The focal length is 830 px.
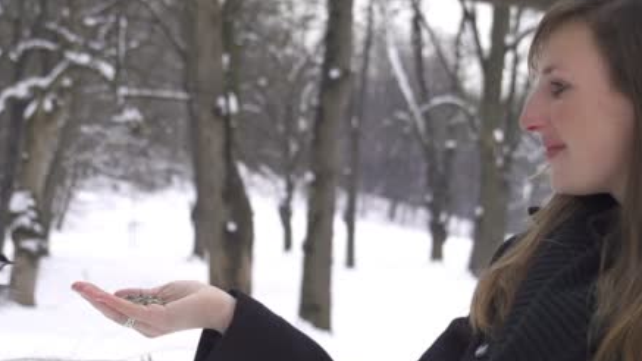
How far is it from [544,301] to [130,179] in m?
22.5

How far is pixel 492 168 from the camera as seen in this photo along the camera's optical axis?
16127mm

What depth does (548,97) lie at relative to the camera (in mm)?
1537

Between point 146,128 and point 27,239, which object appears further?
point 146,128

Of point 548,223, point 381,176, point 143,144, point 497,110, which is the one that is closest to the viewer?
point 548,223

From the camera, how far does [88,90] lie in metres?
16.4

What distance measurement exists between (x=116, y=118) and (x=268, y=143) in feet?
43.2

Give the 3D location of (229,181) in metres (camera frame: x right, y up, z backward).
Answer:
(-0.98, -0.01, -8.95)

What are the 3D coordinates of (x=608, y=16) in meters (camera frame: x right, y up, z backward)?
(0.51, 0.29, -1.47)

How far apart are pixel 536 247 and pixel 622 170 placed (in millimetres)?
265

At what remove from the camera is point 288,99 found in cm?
2084

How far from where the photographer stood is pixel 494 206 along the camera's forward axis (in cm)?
1593

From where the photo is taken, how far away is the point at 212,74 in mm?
8713

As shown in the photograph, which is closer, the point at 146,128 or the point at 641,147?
the point at 641,147

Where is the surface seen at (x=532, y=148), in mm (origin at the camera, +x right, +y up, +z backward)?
(6557, 976, -25780)

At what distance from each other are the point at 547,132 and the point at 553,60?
0.44 feet

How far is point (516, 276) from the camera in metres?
1.70

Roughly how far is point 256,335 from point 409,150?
41.9 meters

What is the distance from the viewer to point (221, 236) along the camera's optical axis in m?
9.03

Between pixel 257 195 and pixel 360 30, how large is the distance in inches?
328

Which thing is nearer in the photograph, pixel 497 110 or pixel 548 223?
pixel 548 223

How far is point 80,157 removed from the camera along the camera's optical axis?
2003cm

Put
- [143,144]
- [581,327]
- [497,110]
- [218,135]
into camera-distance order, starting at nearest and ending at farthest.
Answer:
[581,327] < [218,135] < [497,110] < [143,144]
